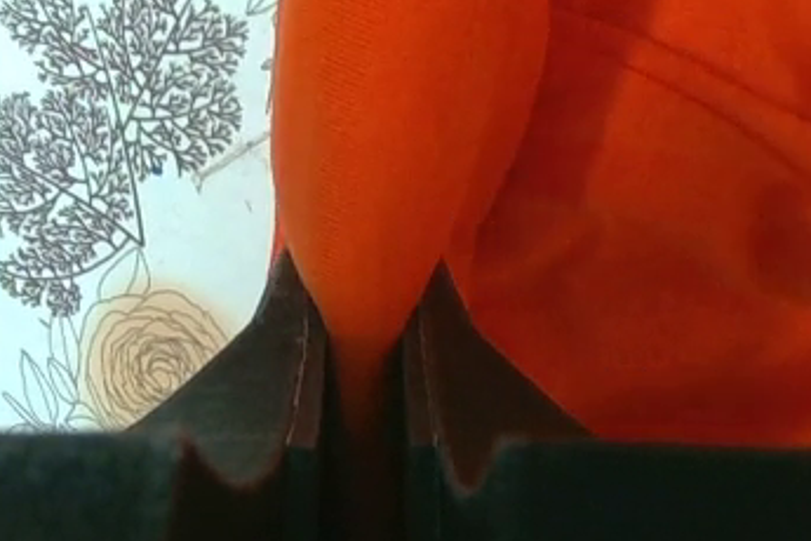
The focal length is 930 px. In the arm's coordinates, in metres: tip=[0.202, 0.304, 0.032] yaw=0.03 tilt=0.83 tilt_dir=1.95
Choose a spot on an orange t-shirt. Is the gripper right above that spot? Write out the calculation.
Orange t-shirt: pixel (704, 22)
Spot straight below the gripper: (409, 251)
Gap right in the image: about 0.048 m
Gap up in the image: about 0.041 m
Image right, in the arm's axes = (cos(yaw), sin(yaw)) = (cos(0.03), sin(0.03)) = (1.000, 0.030)
Image up, in the arm's axes = (-sin(yaw), cos(yaw)) = (-0.030, 1.000)
Move = gap right * image right + gap up * image up = 0.048 * (1.000, 0.030) + 0.041 * (-0.030, 1.000) = (0.047, 0.042) m
Target = tip + move = (0.202, 0.304) + (0.047, 0.042) = (0.249, 0.346) m
Distance to move = sqrt(0.047^2 + 0.042^2) = 0.063 m
Lined up (within 0.02 m)? 0.063 >= 0.02, so no
